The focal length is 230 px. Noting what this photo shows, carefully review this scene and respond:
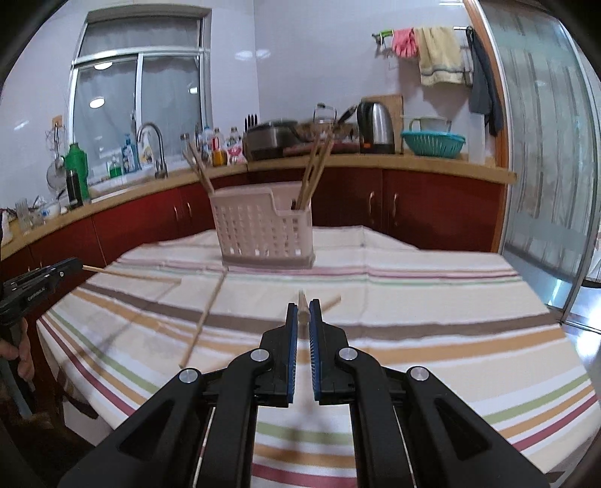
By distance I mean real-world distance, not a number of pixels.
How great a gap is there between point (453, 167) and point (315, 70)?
126.2 cm

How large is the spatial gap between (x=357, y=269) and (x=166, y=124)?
5.636ft

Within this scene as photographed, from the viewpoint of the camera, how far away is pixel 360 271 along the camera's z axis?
1.245 ft

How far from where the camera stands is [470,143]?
669 millimetres

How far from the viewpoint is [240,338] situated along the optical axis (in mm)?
262

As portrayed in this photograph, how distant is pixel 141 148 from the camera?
3.671 ft

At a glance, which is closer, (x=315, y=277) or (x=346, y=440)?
(x=346, y=440)

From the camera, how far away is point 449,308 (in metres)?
0.27

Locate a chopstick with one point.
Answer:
[301, 303]

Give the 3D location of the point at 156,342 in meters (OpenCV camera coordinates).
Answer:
(-0.198, 0.121, 0.250)

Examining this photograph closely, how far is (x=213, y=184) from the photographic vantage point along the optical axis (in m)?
1.00

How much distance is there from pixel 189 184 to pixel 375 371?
1.04m

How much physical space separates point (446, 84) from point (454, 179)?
743 mm

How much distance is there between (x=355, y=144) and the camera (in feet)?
3.39

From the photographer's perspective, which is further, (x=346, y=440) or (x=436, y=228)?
(x=436, y=228)

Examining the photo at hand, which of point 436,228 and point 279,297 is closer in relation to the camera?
point 279,297

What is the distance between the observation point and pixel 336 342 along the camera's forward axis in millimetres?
85

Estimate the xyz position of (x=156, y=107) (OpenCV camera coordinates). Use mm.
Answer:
(-1063, -1064, 1175)
